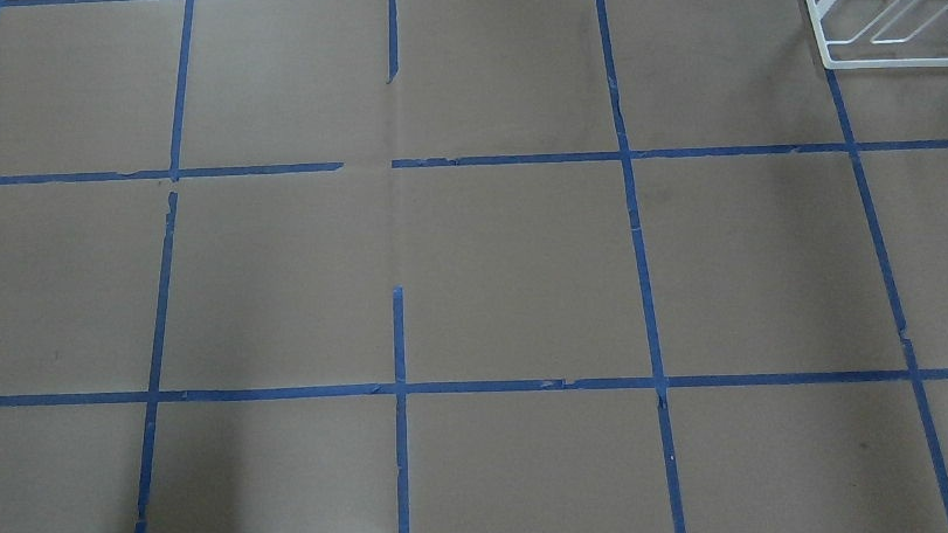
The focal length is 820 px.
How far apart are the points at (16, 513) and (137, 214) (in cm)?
30.7
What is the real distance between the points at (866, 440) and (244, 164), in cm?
66.3
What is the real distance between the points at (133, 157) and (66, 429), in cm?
29.3
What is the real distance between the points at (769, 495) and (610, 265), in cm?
24.6
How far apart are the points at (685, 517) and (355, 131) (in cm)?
49.4
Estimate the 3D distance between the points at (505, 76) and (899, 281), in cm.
44.3
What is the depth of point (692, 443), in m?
0.750
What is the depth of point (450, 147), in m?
0.889
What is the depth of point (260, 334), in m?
0.817
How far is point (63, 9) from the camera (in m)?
0.994
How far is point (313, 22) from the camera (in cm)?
96.3
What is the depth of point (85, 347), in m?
0.825
